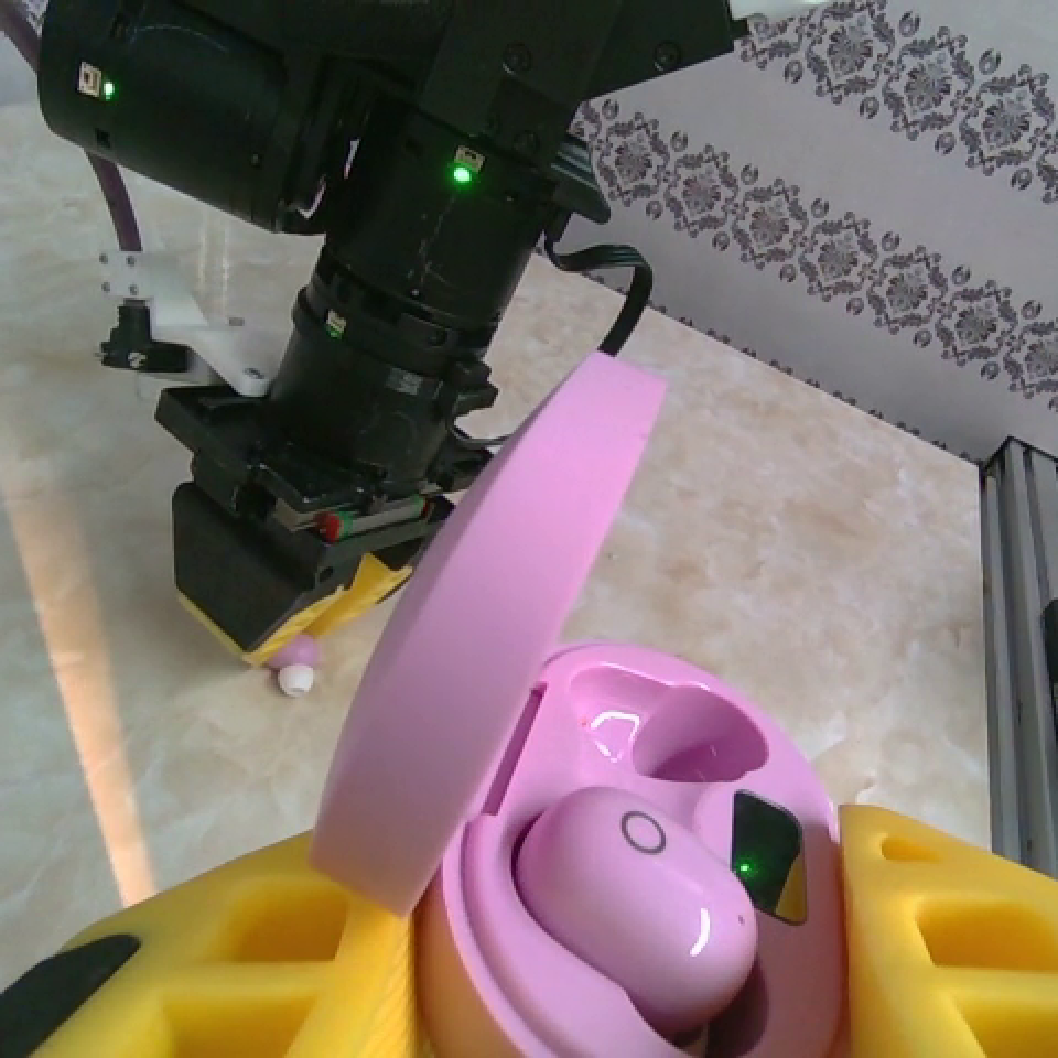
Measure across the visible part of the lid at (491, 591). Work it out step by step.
Actual size ≈ 4.8 cm
Endpoints: (350, 887), (604, 356)
Apparent size = √((604 - 350)² + (887 - 356)²) = 589 px
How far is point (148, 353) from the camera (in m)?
0.289
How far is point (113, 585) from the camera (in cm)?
32.9
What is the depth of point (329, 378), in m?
0.255
